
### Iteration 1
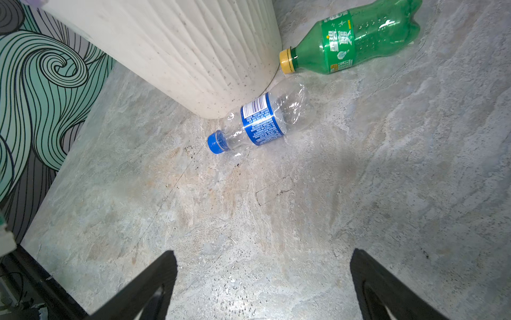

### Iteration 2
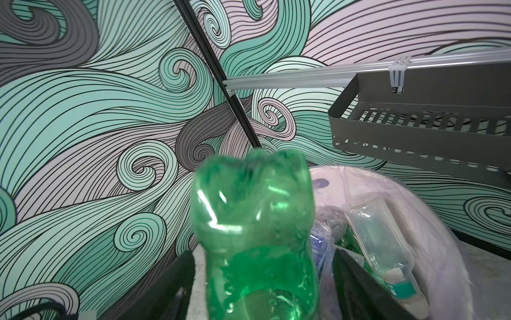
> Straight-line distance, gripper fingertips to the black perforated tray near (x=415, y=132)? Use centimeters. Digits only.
21.4
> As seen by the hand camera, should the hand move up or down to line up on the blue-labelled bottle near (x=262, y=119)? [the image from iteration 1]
up
